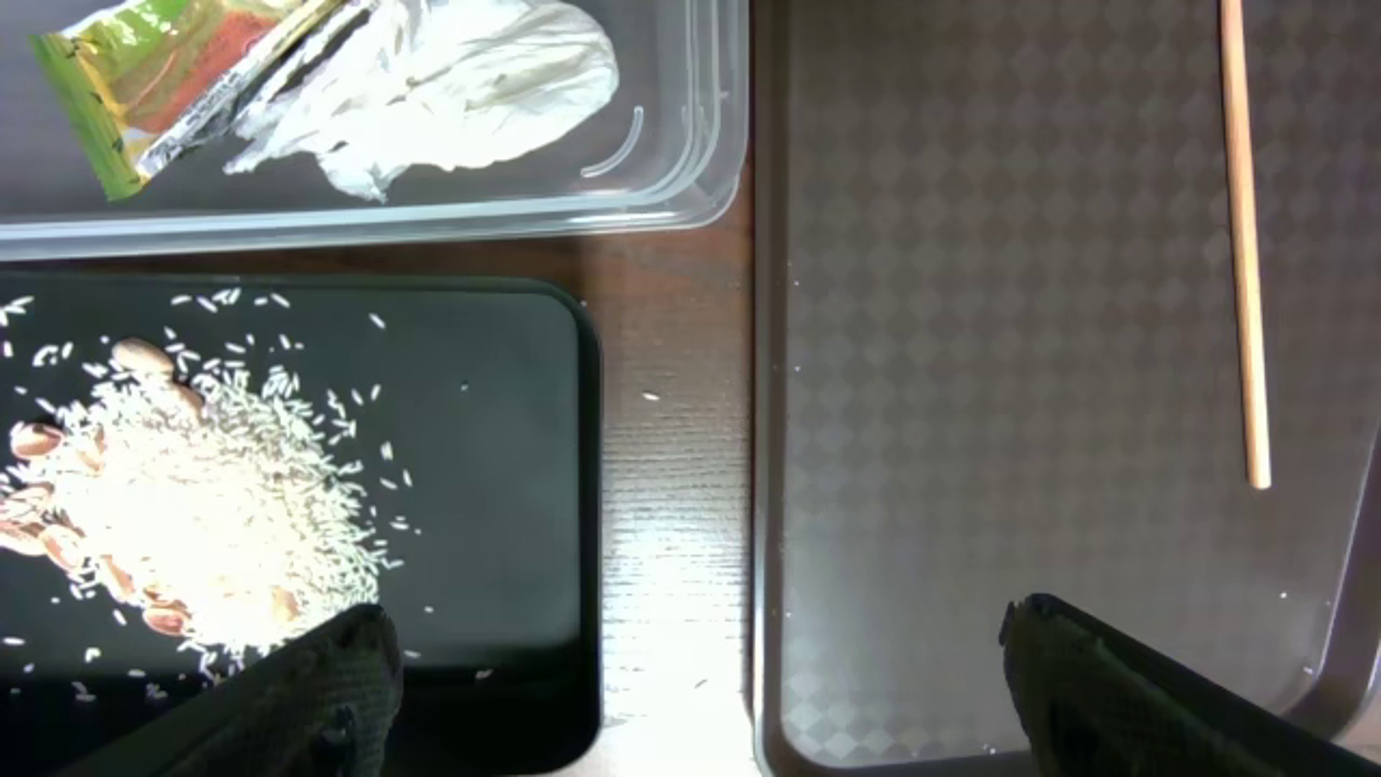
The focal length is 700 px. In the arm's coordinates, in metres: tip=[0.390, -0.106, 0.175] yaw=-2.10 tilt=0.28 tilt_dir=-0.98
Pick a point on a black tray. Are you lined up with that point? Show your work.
Black tray: pixel (482, 359)
Spot straight below the gripper: (634, 380)
Gap right in the image: about -0.056 m
Gap up in the image: about 0.009 m
Image right, in the arm's axes = (cos(yaw), sin(yaw)) = (cos(-2.10), sin(-2.10)) = (-0.505, -0.863)
Image up, in the arm's axes = (-sin(yaw), cos(yaw)) = (0.863, -0.505)
Move = gap right * image right + gap up * image up = -0.056 * (-0.505, -0.863) + 0.009 * (0.863, -0.505) = (0.036, 0.044) m
Goal = tip + move = (0.390, -0.106) + (0.036, 0.044) = (0.426, -0.062) m
Distance to move = sqrt(0.036^2 + 0.044^2) = 0.057 m
Lined up (within 0.02 m)? 0.057 >= 0.02, so no
